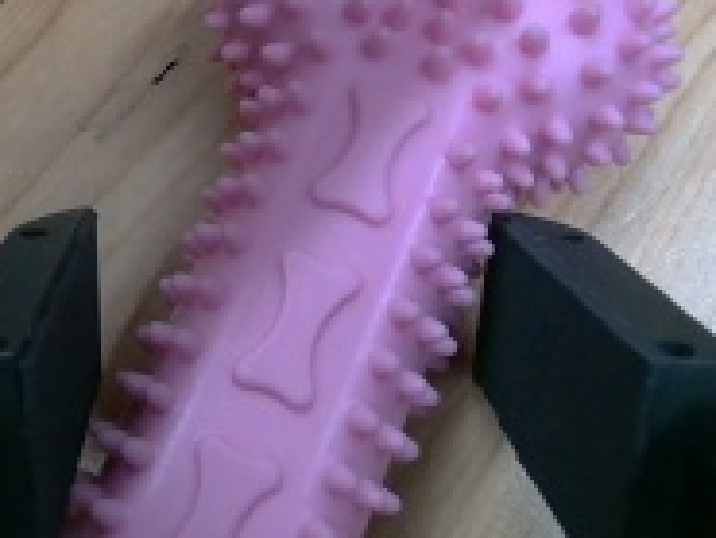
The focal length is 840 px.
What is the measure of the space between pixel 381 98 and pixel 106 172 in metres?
0.052

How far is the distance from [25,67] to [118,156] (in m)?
0.021

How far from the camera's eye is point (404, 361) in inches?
3.09

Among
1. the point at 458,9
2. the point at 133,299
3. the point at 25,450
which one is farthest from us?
the point at 133,299

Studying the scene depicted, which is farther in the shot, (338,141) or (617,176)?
(617,176)

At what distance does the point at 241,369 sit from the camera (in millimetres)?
72

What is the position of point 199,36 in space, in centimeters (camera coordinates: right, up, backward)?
(-2.4, 3.5, -12.3)

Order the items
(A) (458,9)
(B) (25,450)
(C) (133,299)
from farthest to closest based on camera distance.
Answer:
1. (C) (133,299)
2. (A) (458,9)
3. (B) (25,450)

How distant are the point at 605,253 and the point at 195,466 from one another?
0.045 m

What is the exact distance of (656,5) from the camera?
90mm

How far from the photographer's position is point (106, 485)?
2.74 inches

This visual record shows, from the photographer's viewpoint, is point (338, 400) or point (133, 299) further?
point (133, 299)

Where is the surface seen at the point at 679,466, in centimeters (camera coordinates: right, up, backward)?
(2.5, -1.6, -7.4)

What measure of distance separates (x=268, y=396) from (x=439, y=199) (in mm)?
24

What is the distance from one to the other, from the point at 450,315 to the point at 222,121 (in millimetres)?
53

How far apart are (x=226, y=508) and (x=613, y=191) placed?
76mm

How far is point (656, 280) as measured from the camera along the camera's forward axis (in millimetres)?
120

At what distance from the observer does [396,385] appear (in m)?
0.077

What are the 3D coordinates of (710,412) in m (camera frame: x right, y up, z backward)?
(0.027, -0.011, -0.072)

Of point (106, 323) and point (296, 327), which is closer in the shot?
point (296, 327)

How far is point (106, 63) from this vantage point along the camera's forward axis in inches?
4.74

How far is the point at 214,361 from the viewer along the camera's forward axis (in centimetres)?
7.3

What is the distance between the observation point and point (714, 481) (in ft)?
0.237
